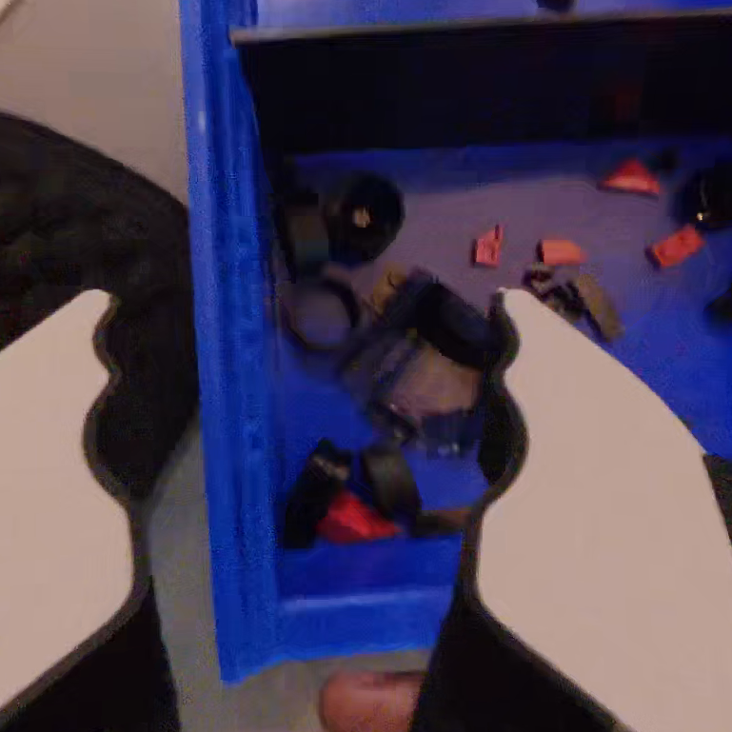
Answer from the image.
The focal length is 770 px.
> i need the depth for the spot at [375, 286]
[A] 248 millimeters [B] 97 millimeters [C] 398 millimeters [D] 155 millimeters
A
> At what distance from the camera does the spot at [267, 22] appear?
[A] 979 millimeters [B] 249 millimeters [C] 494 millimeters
B
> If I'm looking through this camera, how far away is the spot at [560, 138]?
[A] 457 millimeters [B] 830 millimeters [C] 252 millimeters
C
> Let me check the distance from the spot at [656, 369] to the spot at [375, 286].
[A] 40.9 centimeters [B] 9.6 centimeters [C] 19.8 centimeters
B
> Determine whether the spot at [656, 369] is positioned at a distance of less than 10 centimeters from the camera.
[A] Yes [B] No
B
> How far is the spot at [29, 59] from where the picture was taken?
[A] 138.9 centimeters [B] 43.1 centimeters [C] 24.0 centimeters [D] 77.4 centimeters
C
